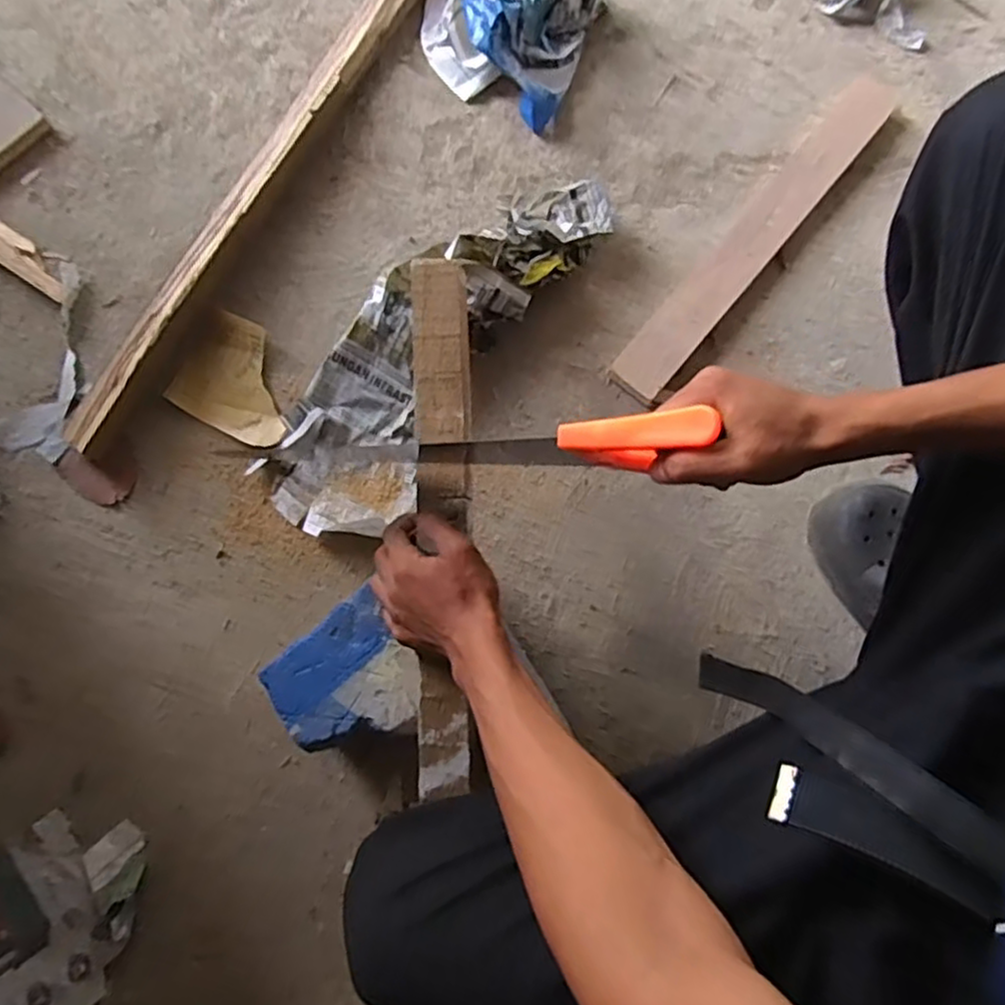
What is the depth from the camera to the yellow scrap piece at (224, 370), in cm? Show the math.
Edge pixels: (180, 366), (286, 432)
True size across the line of sight ≈ 13.0 cm
Size in the image = √((286 - 180)² + (432 - 366)²) = 125 px
Focal length ≈ 680 px
Distance = focal length × true size / size in the image = 680 × 13.0 / 125 = 70.7 cm
